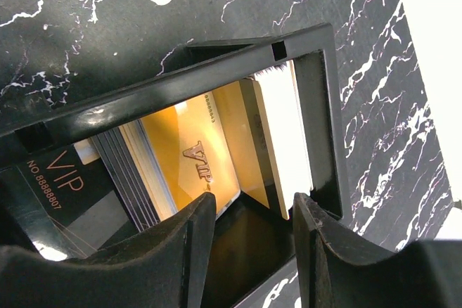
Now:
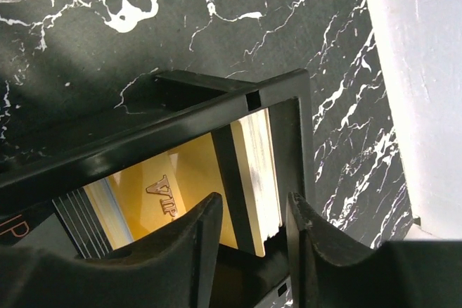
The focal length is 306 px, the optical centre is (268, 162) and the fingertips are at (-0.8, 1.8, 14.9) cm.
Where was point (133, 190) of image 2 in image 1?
[171, 153]
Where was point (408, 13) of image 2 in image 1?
out of view
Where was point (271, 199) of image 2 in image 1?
[300, 159]
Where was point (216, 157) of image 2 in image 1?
[246, 115]
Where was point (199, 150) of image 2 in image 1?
[234, 111]
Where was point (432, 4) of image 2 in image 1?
out of view
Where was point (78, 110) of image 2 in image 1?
[125, 78]
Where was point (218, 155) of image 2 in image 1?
[248, 112]
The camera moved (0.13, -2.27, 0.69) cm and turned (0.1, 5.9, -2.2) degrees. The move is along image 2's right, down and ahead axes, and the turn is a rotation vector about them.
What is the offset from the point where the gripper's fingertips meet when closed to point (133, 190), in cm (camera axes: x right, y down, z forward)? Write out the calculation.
Match in image 1: (171, 153)
Lens distortion: small
Without the rotation = (171, 153) rotated by (-0.1, -5.9, 2.2) degrees = (135, 149)
Shift in y = 149 - 190 = -41 px
Pixels from centre = 149 - 162 = -13 px
Depth = (focal length * move down - pixels from centre * move ahead) / shift = (306 * (-2.27) - (-13) * 0.69) / (-41) = (-694.62 - (-8.97)) / (-41) = -685.65 / (-41) = 16.7 cm
Right of the camera = (x - centre x) * depth / focal length = (133 - 268) * 16.7 / 306 = -7.4 cm
Down from the camera = (y - centre y) * depth / focal length = (190 - 162) * 16.7 / 306 = 1.5 cm
From the fingertips = (right, down, depth) - fingertips = (-7.4, 1.5, 16.7) - (-0.8, 1.8, 14.9) = (-6.6, -0.3, 1.8) cm
Is that point where the fingertips would close? no
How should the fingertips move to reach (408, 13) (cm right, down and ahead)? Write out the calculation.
Match in image 1: out of view, so can't triangulate
Estimated depth ~ 27.8 cm
Right of the camera ~ 12.9 cm
Down from the camera ~ -13.7 cm
From the fingertips = (right, down, depth) - fingertips = (12.9, -13.7, 27.8) - (-0.8, 1.8, 14.9) = (13.7, -15.5, 12.9) cm
Is that point where the fingertips would close? no
